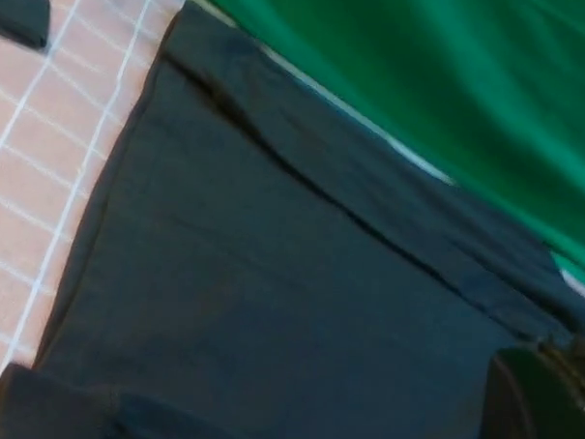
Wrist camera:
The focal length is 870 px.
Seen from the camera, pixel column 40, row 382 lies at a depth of 39.4cm.
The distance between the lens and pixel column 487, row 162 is 83.0cm.
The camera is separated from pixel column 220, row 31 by 69.5cm.
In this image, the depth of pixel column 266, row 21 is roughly 74.2cm.
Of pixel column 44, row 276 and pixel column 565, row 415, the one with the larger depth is pixel column 44, row 276.
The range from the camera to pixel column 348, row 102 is 79.0cm.
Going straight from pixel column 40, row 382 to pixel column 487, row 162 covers 54.3cm.
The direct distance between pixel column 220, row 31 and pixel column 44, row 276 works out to 32.2cm.
